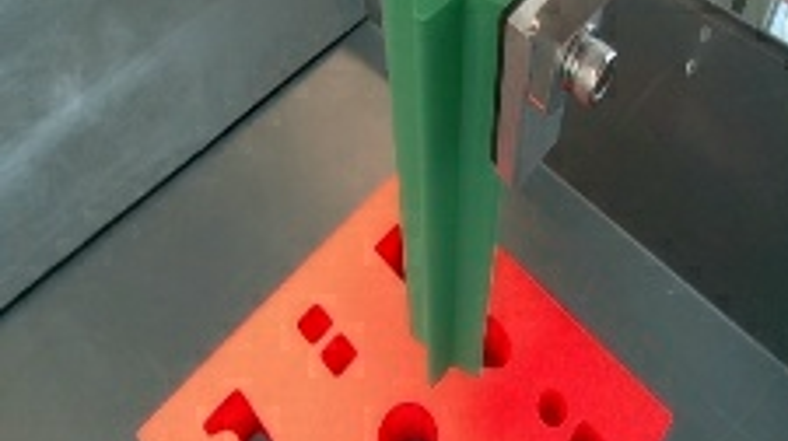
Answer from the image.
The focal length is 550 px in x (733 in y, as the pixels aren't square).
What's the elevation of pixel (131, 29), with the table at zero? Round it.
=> 3 in.
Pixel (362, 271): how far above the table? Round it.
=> 2 in.
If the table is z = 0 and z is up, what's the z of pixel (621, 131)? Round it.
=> 2 in.
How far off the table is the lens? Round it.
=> 14 in.
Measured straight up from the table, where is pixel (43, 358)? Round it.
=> 0 in.
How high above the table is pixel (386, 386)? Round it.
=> 2 in.
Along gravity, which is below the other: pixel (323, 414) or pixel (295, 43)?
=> Pixel (295, 43).
